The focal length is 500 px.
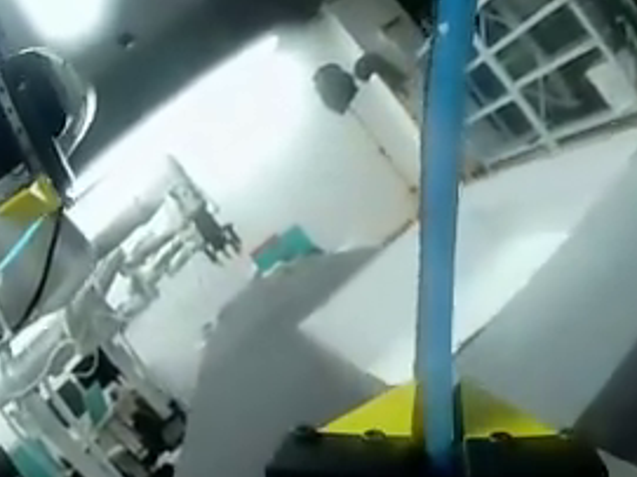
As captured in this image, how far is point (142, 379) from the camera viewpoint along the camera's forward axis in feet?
11.726

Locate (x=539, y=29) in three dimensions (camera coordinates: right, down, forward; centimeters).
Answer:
(170.6, -168.9, 343.1)

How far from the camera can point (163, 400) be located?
11.813 feet

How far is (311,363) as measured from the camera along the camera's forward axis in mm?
836

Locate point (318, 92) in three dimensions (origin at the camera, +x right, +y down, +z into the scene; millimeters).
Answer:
(-34, -1420, 4760)

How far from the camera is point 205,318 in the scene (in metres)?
4.323

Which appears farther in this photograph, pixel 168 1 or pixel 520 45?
pixel 168 1

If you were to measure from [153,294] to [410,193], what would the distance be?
2.820 m

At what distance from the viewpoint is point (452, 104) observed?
8.3 centimetres

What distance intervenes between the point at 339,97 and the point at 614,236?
4606mm

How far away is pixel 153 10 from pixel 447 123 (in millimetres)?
4905

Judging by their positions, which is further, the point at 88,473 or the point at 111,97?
the point at 111,97

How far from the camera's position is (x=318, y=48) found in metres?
4.959

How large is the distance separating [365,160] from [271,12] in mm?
1875

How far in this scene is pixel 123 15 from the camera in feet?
12.998

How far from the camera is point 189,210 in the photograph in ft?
5.370

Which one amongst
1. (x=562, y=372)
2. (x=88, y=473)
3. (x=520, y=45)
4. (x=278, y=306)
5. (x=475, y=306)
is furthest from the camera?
(x=520, y=45)

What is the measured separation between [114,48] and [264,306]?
3629 millimetres

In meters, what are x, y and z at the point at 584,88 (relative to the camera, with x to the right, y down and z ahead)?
(2.104, -1.224, 3.458)

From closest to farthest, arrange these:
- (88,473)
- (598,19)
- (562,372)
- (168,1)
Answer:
(562,372) < (88,473) < (598,19) < (168,1)

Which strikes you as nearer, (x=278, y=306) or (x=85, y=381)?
(x=278, y=306)

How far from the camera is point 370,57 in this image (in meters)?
4.921

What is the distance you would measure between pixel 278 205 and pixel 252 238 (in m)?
0.399
